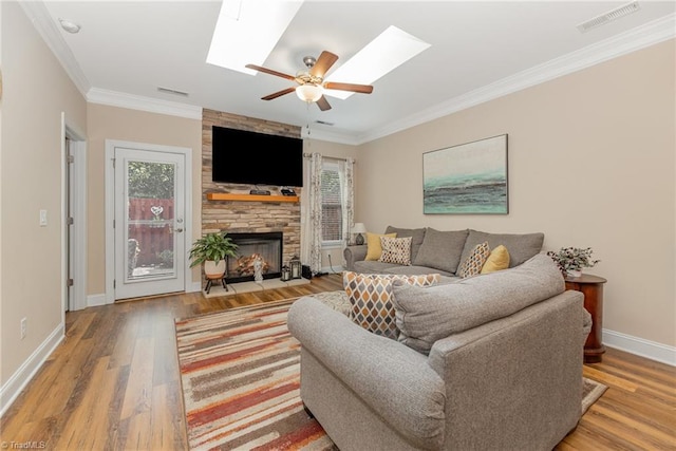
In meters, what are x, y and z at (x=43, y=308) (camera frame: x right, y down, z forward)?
(-2.46, 0.70, 2.46)

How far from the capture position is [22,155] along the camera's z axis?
2.10 m

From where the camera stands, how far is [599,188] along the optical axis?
2.78 m

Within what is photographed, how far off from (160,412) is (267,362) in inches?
30.8

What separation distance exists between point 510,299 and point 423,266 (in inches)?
109

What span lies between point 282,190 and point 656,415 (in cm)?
485

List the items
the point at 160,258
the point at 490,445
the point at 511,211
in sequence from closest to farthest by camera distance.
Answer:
the point at 490,445 < the point at 511,211 < the point at 160,258

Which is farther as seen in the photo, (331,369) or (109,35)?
(109,35)

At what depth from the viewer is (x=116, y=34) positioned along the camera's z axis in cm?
263

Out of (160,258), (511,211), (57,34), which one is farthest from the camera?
(160,258)

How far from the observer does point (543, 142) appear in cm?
320

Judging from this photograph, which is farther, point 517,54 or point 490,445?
point 517,54

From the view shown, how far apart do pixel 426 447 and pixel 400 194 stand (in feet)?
14.4

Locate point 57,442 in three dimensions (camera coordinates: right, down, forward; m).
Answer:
(-1.47, 1.14, 1.54)

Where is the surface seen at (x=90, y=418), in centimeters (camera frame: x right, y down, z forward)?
(-145, 113, 171)

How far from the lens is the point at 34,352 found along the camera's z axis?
7.32 feet

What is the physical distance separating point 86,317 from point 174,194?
186cm

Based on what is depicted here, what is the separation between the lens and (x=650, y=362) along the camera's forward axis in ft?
7.95

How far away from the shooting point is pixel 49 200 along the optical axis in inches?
101

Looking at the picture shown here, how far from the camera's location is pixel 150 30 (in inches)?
101

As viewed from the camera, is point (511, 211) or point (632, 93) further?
point (511, 211)

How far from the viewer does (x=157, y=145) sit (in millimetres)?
4188

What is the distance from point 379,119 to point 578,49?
8.77ft
